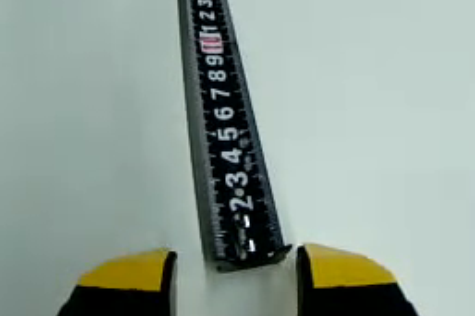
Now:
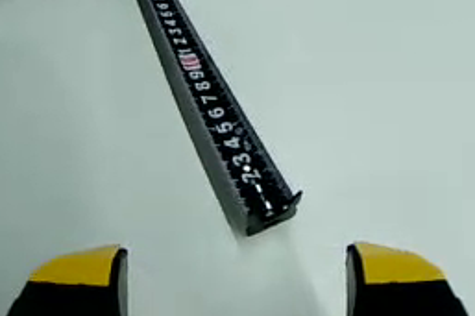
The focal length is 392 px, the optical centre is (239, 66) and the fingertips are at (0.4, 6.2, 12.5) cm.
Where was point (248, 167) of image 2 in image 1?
[242, 191]
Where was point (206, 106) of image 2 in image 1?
[213, 102]
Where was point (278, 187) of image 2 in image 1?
[269, 227]
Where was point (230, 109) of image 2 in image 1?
[240, 112]
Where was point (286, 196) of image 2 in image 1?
[275, 241]
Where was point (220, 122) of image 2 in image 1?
[225, 127]
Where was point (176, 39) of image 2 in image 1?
[203, 13]
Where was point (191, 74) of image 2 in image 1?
[207, 59]
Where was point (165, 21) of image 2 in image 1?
out of view
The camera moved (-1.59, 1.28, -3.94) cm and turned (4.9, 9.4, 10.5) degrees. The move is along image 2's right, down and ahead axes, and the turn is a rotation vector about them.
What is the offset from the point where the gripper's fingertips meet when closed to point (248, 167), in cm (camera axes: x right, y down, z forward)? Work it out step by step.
Same point in image 1: (242, 191)
Lens distortion: small
With the camera's turn undone = (242, 191) rotated by (-4.9, -9.4, -10.5) degrees = (204, 233)
Shift in y = 233 − 167 = 66 px
Pixels from centre = 233 − 66 = 167 px
Depth = (focal length × move down − pixels from centre × move ahead) / shift = (392 × 1.28 − 167 × (-3.94)) / 66 = (501.76 − (-657.98)) / 66 = 1159.74 / 66 = 17.6 cm
Right of the camera = (x − centre x) × depth / focal length = (248 − 239) × 17.6 / 392 = 0.4 cm
Down from the camera = (y − centre y) × depth / focal length = (167 − 66) × 17.6 / 392 = 4.5 cm
From the fingertips = (right, down, depth) − fingertips = (0.4, 4.5, 17.6) − (0.4, 6.2, 12.5) = (0.0, -1.7, 5.1) cm
Would the fingertips close on that exact spot? no
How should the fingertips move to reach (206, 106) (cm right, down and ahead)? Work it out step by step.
Same point in image 1: (213, 102)
Lens distortion: small
With the camera's turn undone = (213, 102) rotated by (-4.9, -9.4, -10.5) degrees = (157, 148)
Shift in x = 157 − 206 = -49 px
Pixels from centre = 157 − 239 = -82 px
Depth = (focal length × move right − pixels from centre × move ahead) / shift = (392 × (-1.59) − (-82) × (-3.94)) / (-49) = (-623.28 − 323.08) / (-49) = -946.36 / (-49) = 19.3 cm
Right of the camera = (x − centre x) × depth / focal length = (206 − 239) × 19.3 / 392 = -1.6 cm
Down from the camera = (y − centre y) × depth / focal length = (106 − 66) × 19.3 / 392 = 2.0 cm
From the fingertips = (right, down, depth) − fingertips = (-1.6, 2.0, 19.3) − (0.4, 6.2, 12.5) = (-2.0, -4.2, 6.8) cm
Would the fingertips close on that exact spot? no
